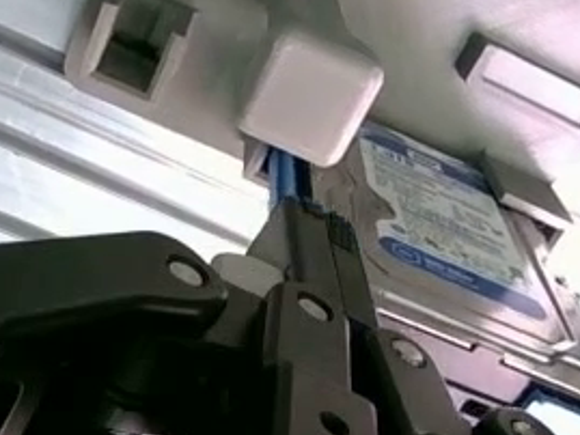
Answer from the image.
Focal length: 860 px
The camera sees the spot at (59, 296) at a depth of 97mm.
Taking depth into account, the spot at (578, 59) and the spot at (486, 399) are 169mm apart.
The spot at (578, 59) appears at a camera distance of 346mm.
In the real scene, the spot at (229, 313) and the spot at (158, 87) are separated by 197mm, point to point.
As far as I can tell, the spot at (98, 274) is 105mm from the camera.
Between the spot at (74, 171) and the spot at (486, 399), the one that comes first in depth is the spot at (486, 399).
